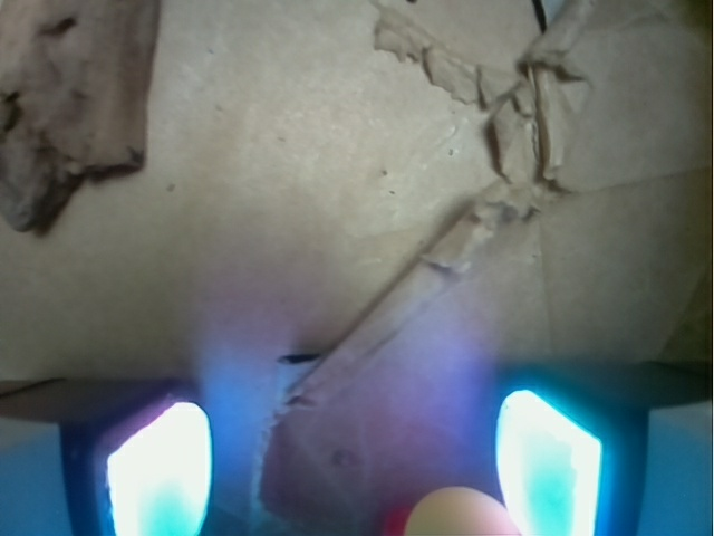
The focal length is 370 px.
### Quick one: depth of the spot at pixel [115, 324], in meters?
0.097

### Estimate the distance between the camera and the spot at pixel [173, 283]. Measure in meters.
0.097

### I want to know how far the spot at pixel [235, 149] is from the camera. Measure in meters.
0.097

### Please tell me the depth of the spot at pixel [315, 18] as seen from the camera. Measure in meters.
0.097

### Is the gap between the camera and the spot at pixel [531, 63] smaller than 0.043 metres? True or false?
false

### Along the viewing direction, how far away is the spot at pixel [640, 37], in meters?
0.107

